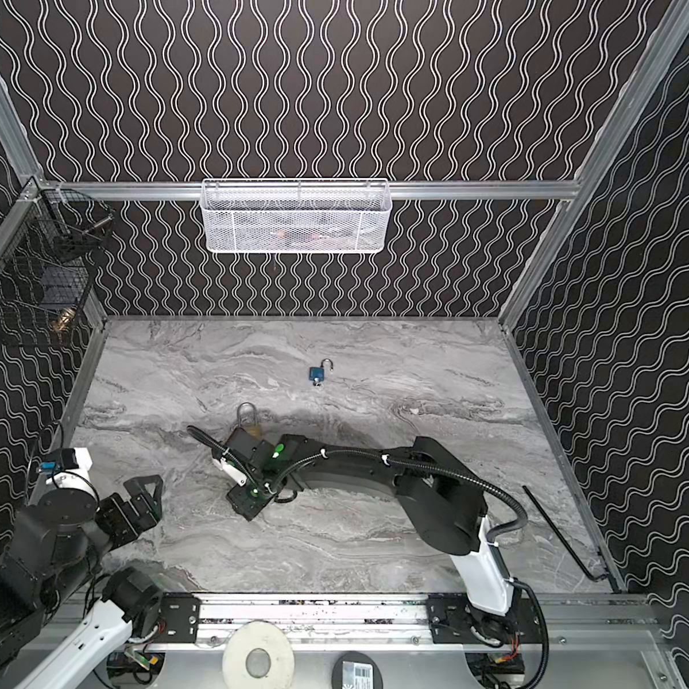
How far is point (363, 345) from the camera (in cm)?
116.9
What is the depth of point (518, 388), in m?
1.081
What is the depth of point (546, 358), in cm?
108.7
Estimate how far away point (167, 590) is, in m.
0.795
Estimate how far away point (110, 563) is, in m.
0.827
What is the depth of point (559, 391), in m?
1.031
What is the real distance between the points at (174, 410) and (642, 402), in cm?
95.8
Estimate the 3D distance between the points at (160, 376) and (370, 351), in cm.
56.0
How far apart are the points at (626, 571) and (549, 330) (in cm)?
54.7
